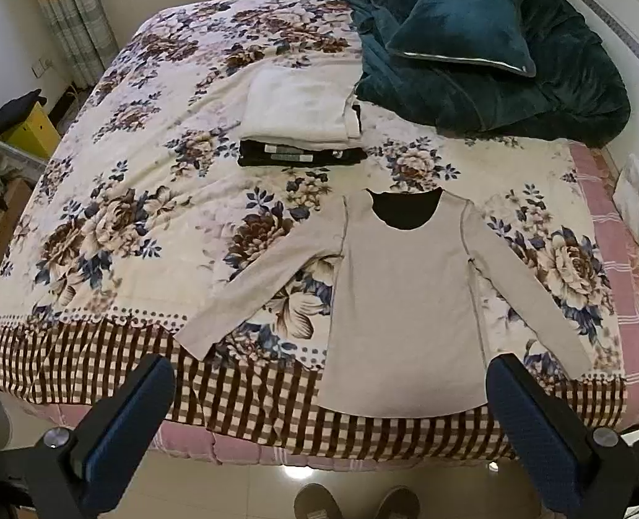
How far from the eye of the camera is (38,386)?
1.133ft

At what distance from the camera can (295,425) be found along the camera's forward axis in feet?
1.130

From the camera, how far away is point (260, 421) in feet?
1.137

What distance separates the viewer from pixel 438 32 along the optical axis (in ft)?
1.478

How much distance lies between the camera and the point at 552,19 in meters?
0.507

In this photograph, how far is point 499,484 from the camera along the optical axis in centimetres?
84.3

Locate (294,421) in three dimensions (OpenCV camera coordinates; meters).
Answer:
(-0.025, 0.157, 0.345)

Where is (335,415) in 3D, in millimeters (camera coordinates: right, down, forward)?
(14, 151, 343)

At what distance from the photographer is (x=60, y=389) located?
347 mm

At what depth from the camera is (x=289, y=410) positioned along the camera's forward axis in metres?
0.348

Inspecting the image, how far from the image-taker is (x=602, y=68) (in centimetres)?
45.8
